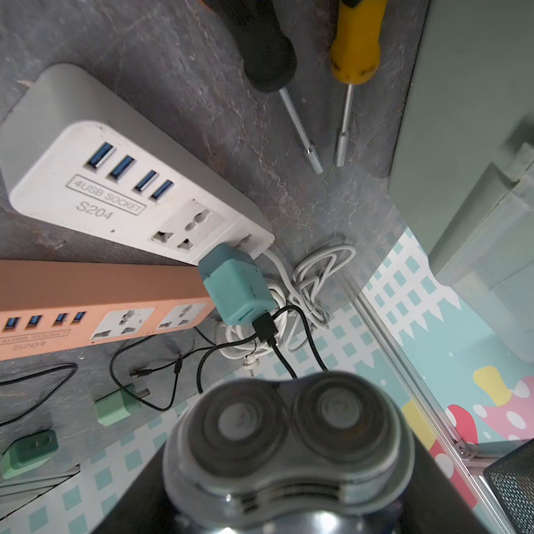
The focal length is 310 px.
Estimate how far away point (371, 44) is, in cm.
15.0
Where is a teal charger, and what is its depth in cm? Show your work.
Location: (236, 286)
Edges: (214, 248), (254, 319)
Apparent span = √((254 - 214)² + (319 - 248)²) = 81 px
Physical span ≈ 5.2 cm
Depth = focal length · physical span / apparent span = 310 · 5.2 / 81 = 19.9 cm
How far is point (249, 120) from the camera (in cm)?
18.0
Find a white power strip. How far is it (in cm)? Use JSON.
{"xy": [98, 175], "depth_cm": 12.2}
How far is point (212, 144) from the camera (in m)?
0.179
